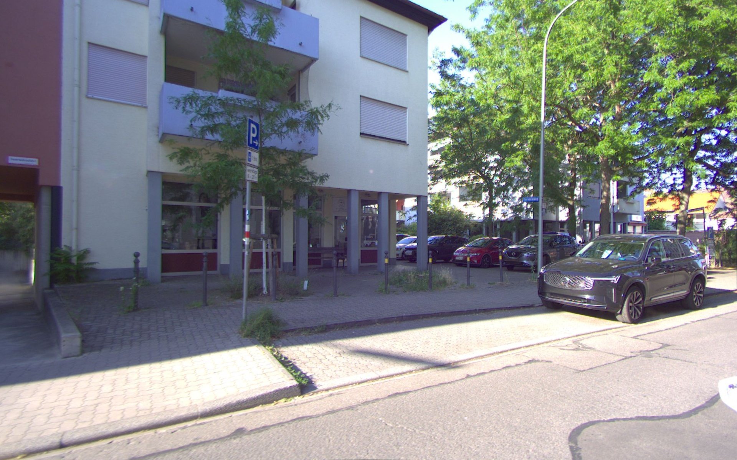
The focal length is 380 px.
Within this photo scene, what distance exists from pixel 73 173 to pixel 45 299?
3158mm

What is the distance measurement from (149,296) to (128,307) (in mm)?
1901

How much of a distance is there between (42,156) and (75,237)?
2.03 meters

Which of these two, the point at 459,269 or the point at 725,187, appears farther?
the point at 725,187

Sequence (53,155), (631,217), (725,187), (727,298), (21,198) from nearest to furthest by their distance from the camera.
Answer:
(53,155) < (727,298) < (21,198) < (725,187) < (631,217)

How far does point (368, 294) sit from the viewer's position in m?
9.54

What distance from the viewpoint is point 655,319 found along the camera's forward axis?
7.79 meters

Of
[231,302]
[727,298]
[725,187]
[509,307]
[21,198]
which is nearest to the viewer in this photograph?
[231,302]

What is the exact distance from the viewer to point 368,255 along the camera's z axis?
52.9 ft

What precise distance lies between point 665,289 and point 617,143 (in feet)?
23.5

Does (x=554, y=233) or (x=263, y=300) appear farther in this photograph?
(x=554, y=233)

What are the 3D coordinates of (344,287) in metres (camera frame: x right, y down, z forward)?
(-0.73, 1.46, 10.43)

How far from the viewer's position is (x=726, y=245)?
26205 mm

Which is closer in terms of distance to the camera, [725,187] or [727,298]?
[727,298]

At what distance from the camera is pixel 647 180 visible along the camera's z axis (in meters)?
25.6

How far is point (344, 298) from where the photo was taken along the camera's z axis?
8.98 metres

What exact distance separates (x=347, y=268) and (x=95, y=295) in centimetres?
713

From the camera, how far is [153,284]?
980 centimetres

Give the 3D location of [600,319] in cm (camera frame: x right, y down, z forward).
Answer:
(482, 176, 795)

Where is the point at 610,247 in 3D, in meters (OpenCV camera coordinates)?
(6.10, 0.35, 9.64)

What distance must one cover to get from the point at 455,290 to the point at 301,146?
233 inches

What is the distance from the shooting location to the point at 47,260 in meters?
9.34

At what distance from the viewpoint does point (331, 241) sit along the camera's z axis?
1513 cm
